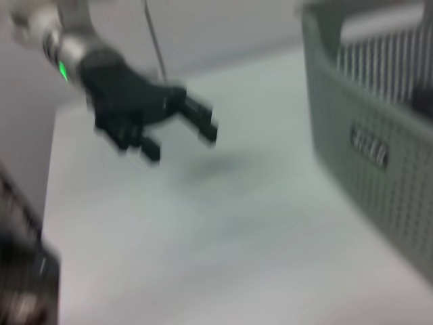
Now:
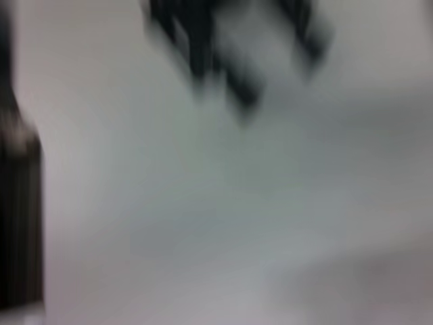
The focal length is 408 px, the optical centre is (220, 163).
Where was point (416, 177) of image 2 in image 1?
[335, 225]
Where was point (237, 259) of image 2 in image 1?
[209, 298]
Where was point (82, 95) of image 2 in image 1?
[90, 201]
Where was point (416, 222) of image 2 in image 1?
[338, 254]
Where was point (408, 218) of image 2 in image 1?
[333, 252]
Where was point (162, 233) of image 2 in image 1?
[150, 288]
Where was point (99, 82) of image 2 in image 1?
[103, 191]
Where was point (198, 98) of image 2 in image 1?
[177, 192]
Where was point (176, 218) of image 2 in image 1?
[161, 275]
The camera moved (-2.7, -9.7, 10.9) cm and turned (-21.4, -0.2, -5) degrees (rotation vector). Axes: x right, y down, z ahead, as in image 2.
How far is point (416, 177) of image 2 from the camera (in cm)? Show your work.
Same point in image 1: (335, 225)
Lens distortion: small
With the camera's turn undone = (335, 225) rotated by (21.4, 0.2, 5) degrees = (338, 81)
Parallax in y = 81 - 177 = -96 px
Pixels from centre = 81 - 163 = -82 px
Depth = (focal length * move down - pixels from centre * move ahead) / parallax = (408 * (-9.7) - (-82) * 10.9) / (-96) = (-3957.6 - (-893.8)) / (-96) = -3063.8 / (-96) = 31.9 cm
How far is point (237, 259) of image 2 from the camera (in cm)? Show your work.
Same point in image 1: (209, 298)
Lens distortion: small
With the camera's turn undone = (209, 298) rotated by (21.4, 0.2, 5) degrees = (206, 140)
Parallax in y = 140 - 259 = -119 px
Pixels from centre = 140 - 163 = -23 px
Depth = (focal length * move down - pixels from centre * move ahead) / parallax = (408 * (-9.7) - (-23) * 10.9) / (-119) = (-3957.6 - (-250.7)) / (-119) = -3706.9 / (-119) = 31.2 cm
